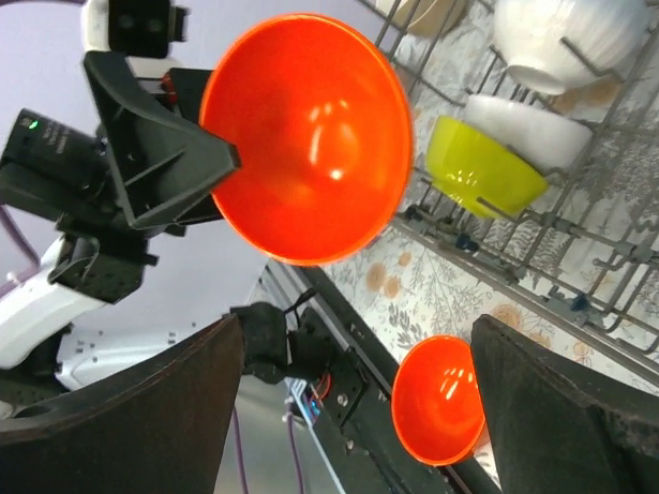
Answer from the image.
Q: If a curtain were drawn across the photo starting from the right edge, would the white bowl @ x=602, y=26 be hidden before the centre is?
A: yes
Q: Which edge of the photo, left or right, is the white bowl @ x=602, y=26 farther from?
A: left
